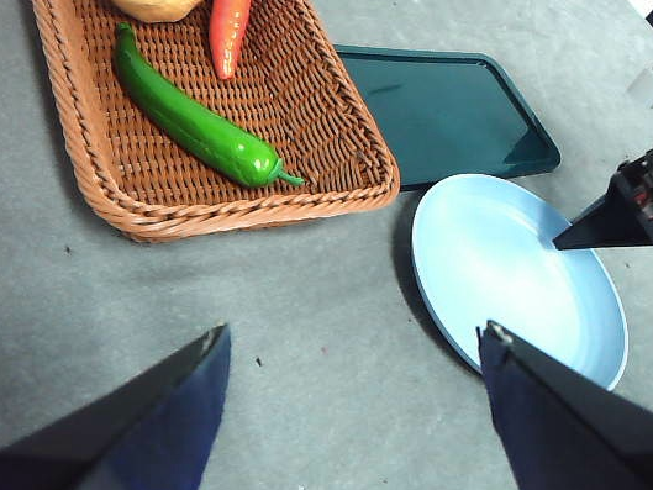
point (131, 298) depth (from camera): 32.7 centimetres
point (300, 141) depth from viewpoint: 42.2 centimetres
straight-line distance point (230, 16) to point (546, 348): 35.2 centimetres
